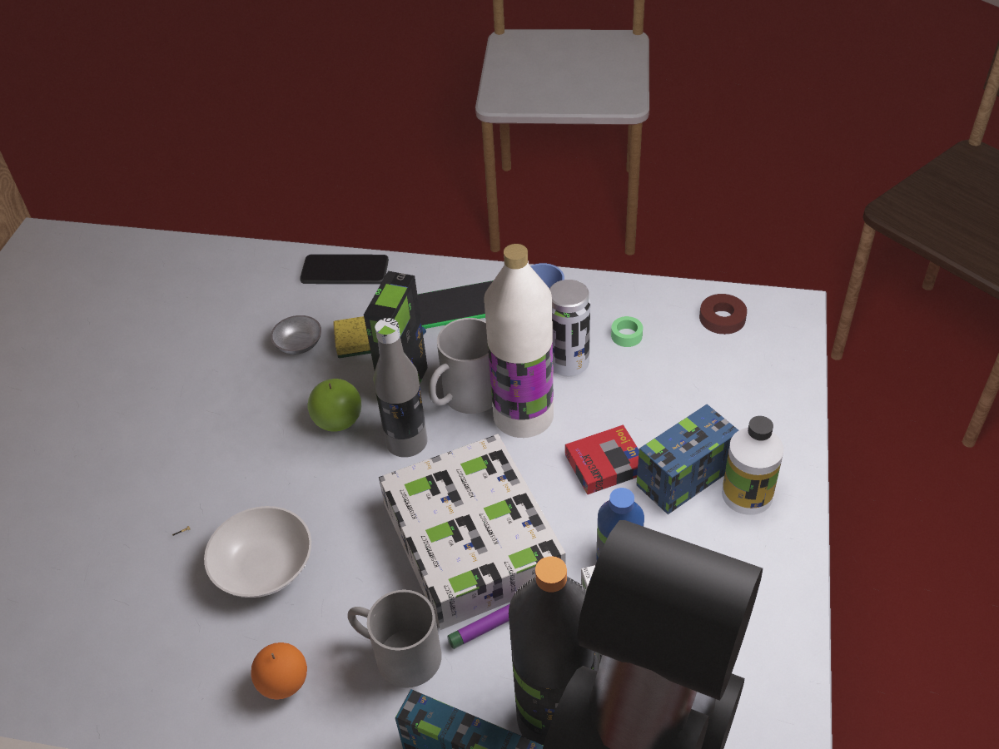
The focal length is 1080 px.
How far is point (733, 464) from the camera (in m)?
1.390
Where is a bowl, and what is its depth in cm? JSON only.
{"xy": [257, 552], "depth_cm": 143.0}
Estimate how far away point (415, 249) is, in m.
3.095
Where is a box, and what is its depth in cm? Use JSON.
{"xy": [603, 458], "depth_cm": 148.1}
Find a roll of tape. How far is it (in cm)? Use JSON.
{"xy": [723, 321], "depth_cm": 166.0}
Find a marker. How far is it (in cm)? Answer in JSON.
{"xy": [479, 627], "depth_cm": 132.3}
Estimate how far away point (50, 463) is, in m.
1.556
